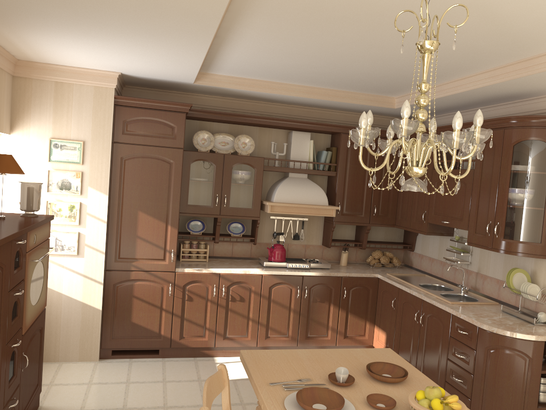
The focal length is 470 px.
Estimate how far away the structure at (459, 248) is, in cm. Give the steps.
Endpoints: (459, 229), (446, 261)
Physical span ≈ 32.2 cm
Apparent span = √((459 - 446)² + (261 - 229)²) = 35 px
Depth = focal length · physical span / apparent span = 470 · 32.2 / 35 = 432.4 cm
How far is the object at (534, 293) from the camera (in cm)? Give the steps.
Endpoints: (534, 284), (534, 300)
Physical span ≈ 12.3 cm
Apparent span = 300 - 284 = 16 px
Depth = focal length · physical span / apparent span = 470 · 12.3 / 16 = 361.3 cm
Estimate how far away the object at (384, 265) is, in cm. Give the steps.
Endpoints: (366, 265), (400, 265)
Physical span ≈ 37.1 cm
Apparent span = 400 - 366 = 34 px
Depth = focal length · physical span / apparent span = 470 · 37.1 / 34 = 512.9 cm
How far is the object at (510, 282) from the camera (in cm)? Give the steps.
Endpoints: (516, 267), (514, 292)
Physical span ≈ 18.9 cm
Apparent span = √((516 - 514)² + (292 - 267)²) = 25 px
Depth = focal length · physical span / apparent span = 470 · 18.9 / 25 = 355.3 cm
